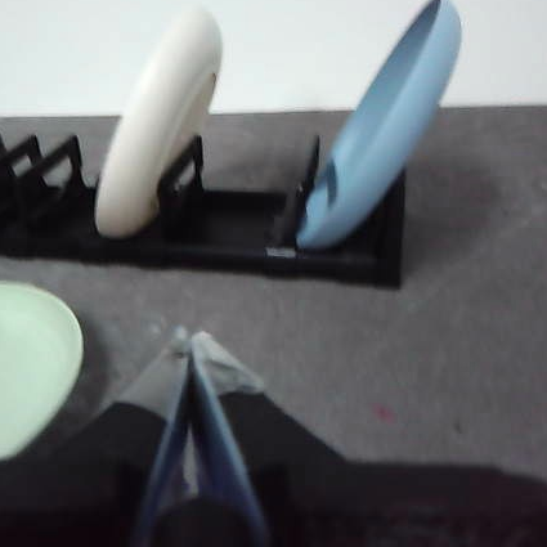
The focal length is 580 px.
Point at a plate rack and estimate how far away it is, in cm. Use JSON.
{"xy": [207, 232], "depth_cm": 50.5}
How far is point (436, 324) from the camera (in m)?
0.376
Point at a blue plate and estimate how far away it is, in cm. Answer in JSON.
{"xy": [381, 124], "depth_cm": 33.3}
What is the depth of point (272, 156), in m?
0.648
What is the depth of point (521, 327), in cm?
36.4
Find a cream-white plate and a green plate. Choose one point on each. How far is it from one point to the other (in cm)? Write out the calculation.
Cream-white plate: pixel (156, 124), depth: about 38.6 cm
Green plate: pixel (16, 362), depth: about 38.4 cm
Gap in the image plane: about 18.3 cm
Depth gap = 38.6 - 38.4 = 0.2 cm
Distance = sqrt(gap in the image plane^2 + depth gap^2) = sqrt(18.3^2 + 0.2^2) = 18.3 cm
